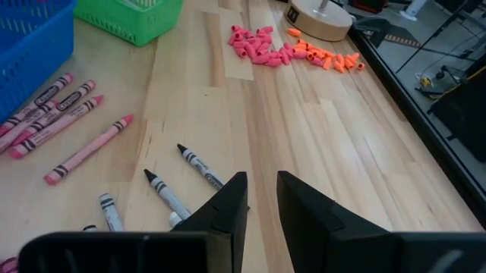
1. If one arm comes in from the left edge of the photo and another from the right, which arm is farther from the blue basket seen at (49, 29), left or right?
right
2. Which way should the camera pan to bring the blue basket seen at (49, 29) to the middle of the frame: left or right?
left
